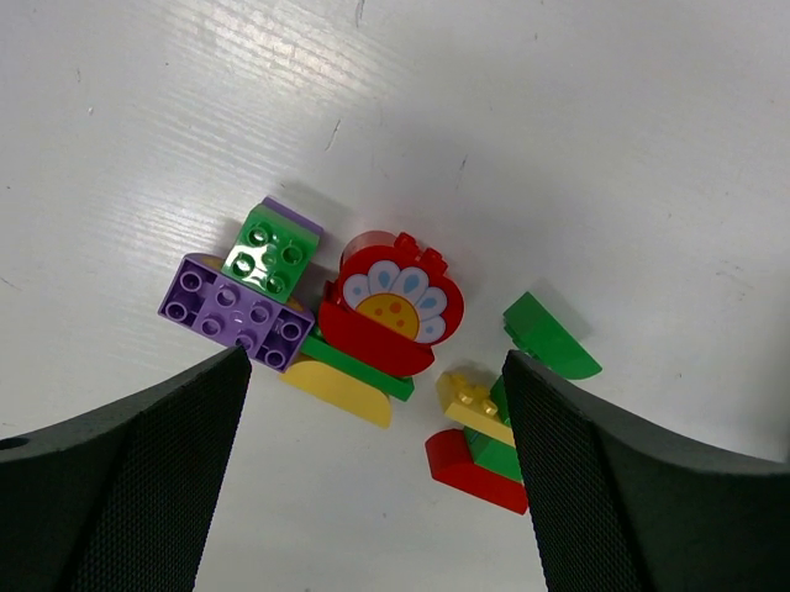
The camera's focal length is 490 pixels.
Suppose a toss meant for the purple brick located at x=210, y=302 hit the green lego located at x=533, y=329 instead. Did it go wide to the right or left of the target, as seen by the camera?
Right

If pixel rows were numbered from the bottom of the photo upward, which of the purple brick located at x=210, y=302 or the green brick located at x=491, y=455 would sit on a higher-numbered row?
The purple brick

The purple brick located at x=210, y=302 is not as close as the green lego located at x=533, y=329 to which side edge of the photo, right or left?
Right

